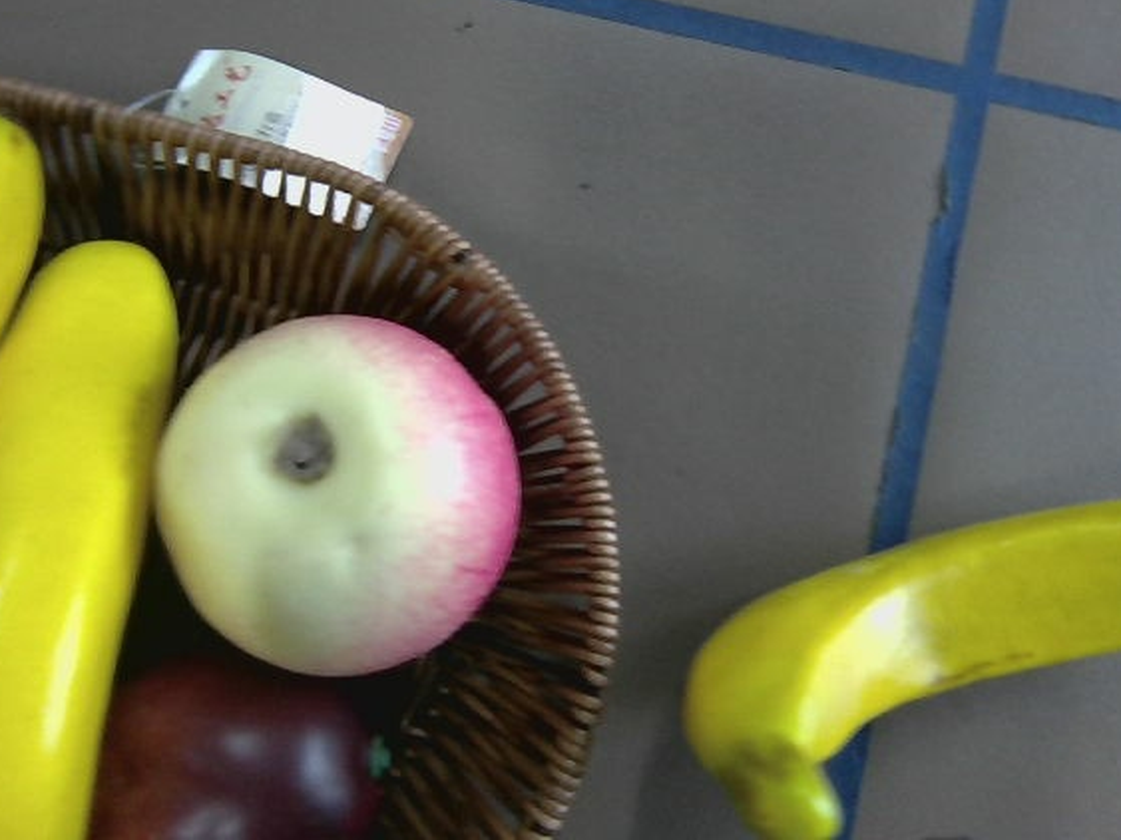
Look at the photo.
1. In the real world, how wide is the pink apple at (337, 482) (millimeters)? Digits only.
75
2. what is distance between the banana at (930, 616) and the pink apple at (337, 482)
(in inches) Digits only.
5.7
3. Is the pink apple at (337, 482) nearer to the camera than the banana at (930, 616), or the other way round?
pink apple
